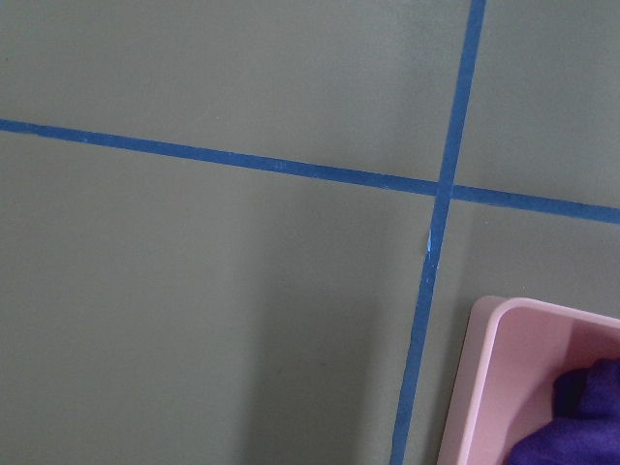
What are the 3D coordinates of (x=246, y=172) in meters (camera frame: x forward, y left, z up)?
(0.340, 0.049, 0.044)

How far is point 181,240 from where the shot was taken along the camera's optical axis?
34.9 centimetres

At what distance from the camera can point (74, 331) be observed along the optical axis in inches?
14.32

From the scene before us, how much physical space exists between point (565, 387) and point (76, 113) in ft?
1.361

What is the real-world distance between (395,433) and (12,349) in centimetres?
31.9

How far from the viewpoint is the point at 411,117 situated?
31.8 cm

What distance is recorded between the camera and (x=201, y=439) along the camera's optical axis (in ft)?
1.122

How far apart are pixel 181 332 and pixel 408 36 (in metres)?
0.277

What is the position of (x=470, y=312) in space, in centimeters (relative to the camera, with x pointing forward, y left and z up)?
(30.8, -10.9, -5.6)

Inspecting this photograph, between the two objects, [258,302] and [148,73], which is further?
[148,73]

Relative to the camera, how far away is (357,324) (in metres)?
0.322

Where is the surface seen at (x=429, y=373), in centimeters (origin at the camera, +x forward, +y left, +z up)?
(31.2, -8.2, -9.9)

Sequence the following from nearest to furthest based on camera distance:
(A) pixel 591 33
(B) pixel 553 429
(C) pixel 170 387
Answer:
(B) pixel 553 429 < (A) pixel 591 33 < (C) pixel 170 387

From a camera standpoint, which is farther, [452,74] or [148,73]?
[148,73]

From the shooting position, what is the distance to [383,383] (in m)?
0.318

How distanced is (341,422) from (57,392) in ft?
0.766

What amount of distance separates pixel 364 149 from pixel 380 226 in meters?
0.056

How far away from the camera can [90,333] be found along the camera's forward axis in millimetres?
361

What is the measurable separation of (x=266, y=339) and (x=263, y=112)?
17.1 centimetres

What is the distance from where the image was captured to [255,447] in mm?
335

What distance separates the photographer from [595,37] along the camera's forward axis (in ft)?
0.971

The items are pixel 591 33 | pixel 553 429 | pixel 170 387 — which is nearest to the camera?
pixel 553 429
